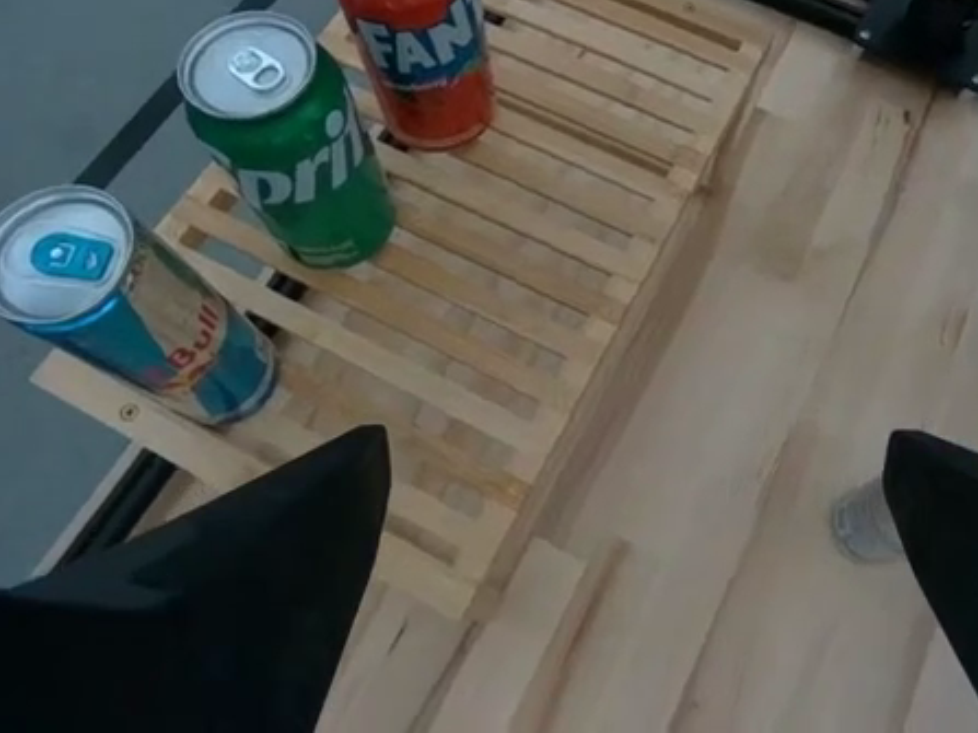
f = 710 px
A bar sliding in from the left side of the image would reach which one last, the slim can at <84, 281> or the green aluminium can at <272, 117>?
the green aluminium can

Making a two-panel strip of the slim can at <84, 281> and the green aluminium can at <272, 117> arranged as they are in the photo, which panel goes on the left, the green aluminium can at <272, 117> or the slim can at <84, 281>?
the slim can

